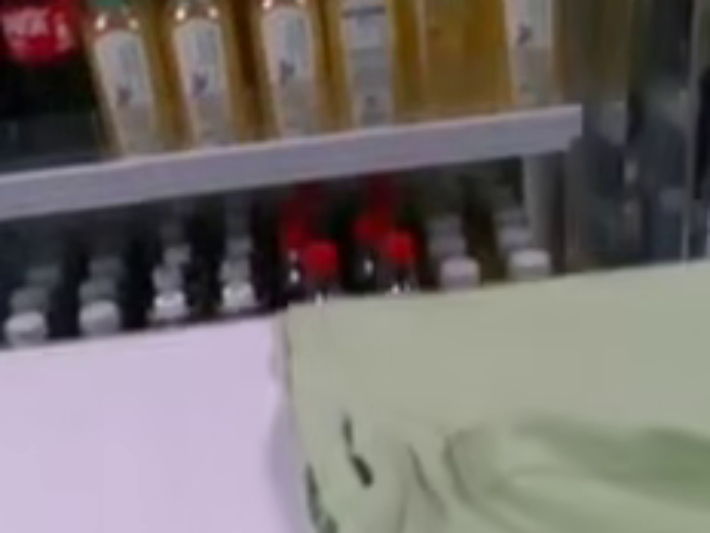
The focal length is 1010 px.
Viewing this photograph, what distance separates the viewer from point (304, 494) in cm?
31.2

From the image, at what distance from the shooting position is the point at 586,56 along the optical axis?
0.90m

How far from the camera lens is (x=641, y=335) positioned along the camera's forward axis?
38.3 centimetres

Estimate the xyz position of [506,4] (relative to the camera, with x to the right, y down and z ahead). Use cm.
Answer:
(13.2, -22.5, 92.1)

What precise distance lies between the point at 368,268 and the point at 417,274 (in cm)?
5.0

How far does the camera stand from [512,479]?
30.8 cm

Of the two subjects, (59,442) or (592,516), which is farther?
(59,442)

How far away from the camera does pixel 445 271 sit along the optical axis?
1006 mm

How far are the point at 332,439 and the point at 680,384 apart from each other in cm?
12.3

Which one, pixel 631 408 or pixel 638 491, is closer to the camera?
pixel 638 491

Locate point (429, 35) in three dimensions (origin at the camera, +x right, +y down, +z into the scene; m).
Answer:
(0.066, -0.202, 0.933)

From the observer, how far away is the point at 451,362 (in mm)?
376

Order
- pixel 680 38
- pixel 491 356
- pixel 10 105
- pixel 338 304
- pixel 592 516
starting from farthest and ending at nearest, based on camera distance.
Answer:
pixel 10 105
pixel 680 38
pixel 338 304
pixel 491 356
pixel 592 516

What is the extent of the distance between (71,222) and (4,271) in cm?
11.2

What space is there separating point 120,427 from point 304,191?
0.78m

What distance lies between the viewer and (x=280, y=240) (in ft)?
3.64

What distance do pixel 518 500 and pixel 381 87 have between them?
677mm

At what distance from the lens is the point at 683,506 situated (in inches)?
11.36

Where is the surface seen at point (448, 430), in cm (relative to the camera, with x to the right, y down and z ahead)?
(3.1, 5.5, 33.5)

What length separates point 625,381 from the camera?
35.5 centimetres

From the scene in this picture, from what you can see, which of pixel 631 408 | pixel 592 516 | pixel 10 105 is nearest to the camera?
pixel 592 516

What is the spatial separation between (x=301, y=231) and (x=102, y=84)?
24.5 centimetres

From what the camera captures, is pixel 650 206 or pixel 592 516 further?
pixel 650 206
